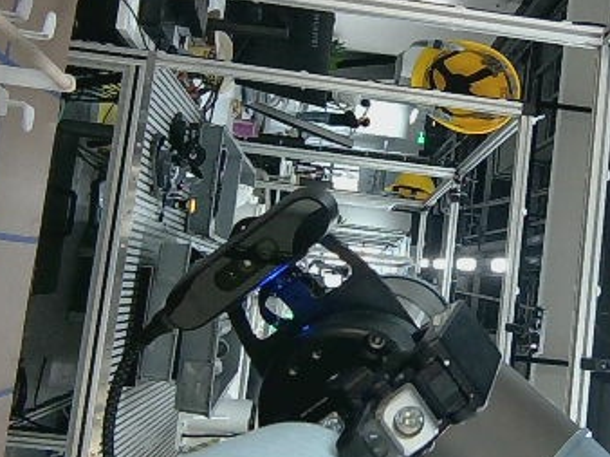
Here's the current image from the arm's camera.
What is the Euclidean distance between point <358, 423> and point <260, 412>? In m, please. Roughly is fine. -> approximately 0.09 m
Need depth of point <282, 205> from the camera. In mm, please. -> approximately 350 mm
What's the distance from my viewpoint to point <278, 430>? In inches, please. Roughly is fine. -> approximately 10 in
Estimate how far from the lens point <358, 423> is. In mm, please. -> approximately 253 mm
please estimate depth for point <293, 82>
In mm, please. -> approximately 2022 mm
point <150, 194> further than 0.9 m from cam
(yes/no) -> yes
